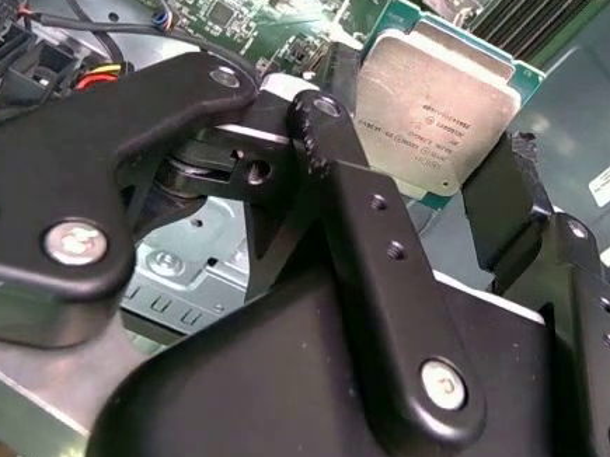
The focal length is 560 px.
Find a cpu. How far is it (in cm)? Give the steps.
Pixel: (438, 114)
Edges: (357, 70), (495, 144)
Apparent size = √((495 − 357)² + (144 − 70)²) = 157 px
Real size ≈ 4.3 cm
Depth = focal length × real size / apparent size = 560 × 4.3 / 157 = 15.3 cm
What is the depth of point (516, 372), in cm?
8.1
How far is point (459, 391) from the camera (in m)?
0.064
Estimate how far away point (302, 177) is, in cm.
10.1
